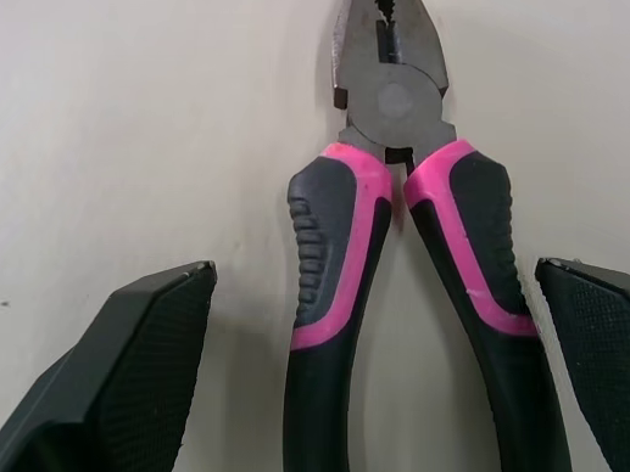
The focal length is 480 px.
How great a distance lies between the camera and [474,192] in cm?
10.0

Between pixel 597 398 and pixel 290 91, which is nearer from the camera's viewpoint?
pixel 597 398

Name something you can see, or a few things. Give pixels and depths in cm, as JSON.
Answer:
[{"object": "pliers", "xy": [385, 104], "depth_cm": 11.0}]

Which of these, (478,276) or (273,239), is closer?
(478,276)

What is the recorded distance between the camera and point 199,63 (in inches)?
5.36

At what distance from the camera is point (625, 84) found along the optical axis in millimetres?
134

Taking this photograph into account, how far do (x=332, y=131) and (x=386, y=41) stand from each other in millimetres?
27

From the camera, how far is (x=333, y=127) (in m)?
0.13

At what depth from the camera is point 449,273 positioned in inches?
3.85

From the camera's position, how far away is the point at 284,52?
0.14 meters

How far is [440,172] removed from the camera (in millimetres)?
101

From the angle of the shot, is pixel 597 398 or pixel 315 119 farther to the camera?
pixel 315 119

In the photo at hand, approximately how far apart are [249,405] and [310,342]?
0.03 m

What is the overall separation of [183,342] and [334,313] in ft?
0.09

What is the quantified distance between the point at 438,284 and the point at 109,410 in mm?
76

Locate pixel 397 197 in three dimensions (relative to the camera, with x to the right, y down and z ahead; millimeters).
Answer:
(20, -9, 117)

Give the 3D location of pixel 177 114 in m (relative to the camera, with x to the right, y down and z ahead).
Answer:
(-0.037, -0.032, 0.131)

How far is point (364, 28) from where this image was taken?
0.379 ft
